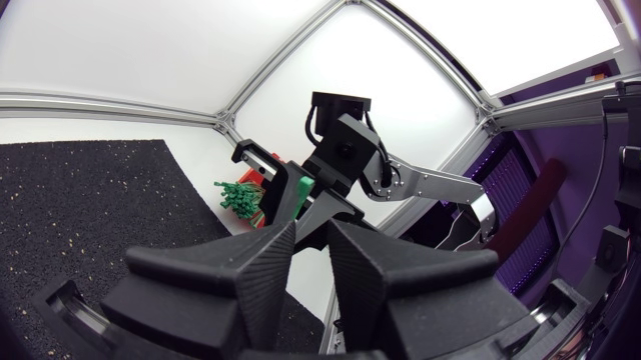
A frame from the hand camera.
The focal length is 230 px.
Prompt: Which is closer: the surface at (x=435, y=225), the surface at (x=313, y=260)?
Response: the surface at (x=313, y=260)

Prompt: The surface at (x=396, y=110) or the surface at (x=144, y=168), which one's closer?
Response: the surface at (x=144, y=168)

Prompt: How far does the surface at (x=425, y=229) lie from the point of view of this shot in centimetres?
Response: 185.7 cm

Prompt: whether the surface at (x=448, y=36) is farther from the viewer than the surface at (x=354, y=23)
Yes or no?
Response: no

